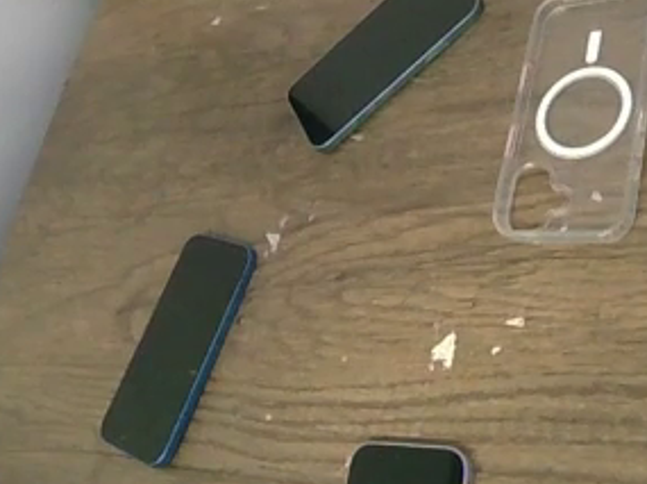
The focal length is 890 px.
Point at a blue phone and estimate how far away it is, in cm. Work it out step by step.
Position in the image: (180, 348)
Edges: (131, 455), (228, 237)
Size in the image = √((228 − 131)² + (455 − 237)²) = 239 px
Real size ≈ 14.8 cm
Depth = focal length × real size / size in the image = 890 × 14.8 / 239 = 55.1 cm
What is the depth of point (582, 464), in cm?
39.1
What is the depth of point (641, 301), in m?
0.411
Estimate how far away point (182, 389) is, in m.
0.553
